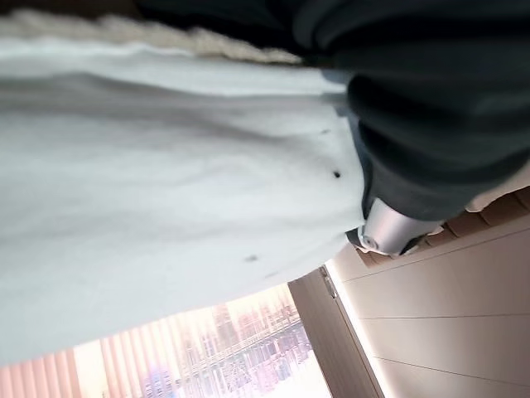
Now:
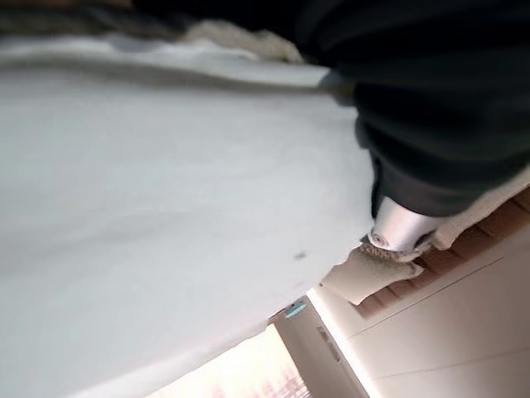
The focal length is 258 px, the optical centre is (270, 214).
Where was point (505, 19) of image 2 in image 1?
on the gripper
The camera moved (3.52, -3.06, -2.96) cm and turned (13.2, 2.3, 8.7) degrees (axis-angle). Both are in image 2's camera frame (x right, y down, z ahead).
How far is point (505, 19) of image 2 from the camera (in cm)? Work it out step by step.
In image 1: it moves with the camera, so can't triangulate
Depth ≈ 10.5 cm
